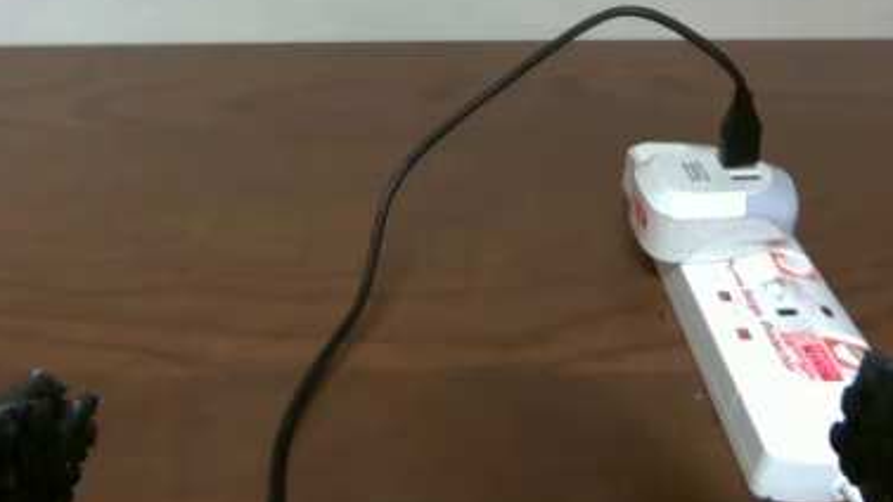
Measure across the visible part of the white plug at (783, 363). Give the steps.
True span: about 15.3 cm
Edge pixels: (685, 145), (840, 488)
Apparent span = sqrt((840 - 685)^2 + (488 - 145)^2) = 376 px
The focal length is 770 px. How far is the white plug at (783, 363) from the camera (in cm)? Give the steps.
Distance from the camera = focal length * true span / apparent span = 770 * 15.3 / 376 = 31.3 cm
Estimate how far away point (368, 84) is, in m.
0.559
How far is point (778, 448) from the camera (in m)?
0.261
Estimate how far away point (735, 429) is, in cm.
28.5
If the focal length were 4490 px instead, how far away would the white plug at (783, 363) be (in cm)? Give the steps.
Distance from the camera = focal length * true span / apparent span = 4490 * 15.3 / 376 = 182.7 cm
